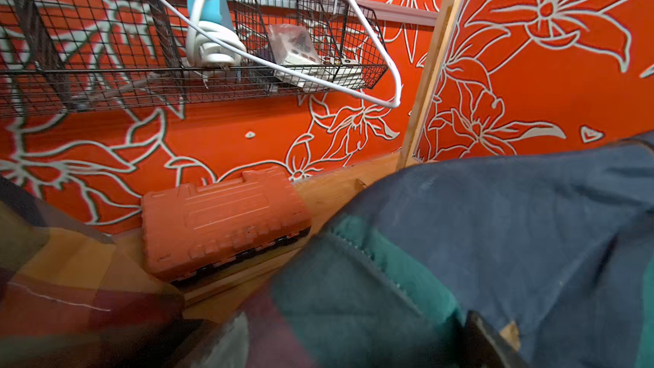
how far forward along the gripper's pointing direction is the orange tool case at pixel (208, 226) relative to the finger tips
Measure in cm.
about 29.9 cm

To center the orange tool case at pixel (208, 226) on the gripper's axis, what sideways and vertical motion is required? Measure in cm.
left by 26.1 cm, down by 18.2 cm

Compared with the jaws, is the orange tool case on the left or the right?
left

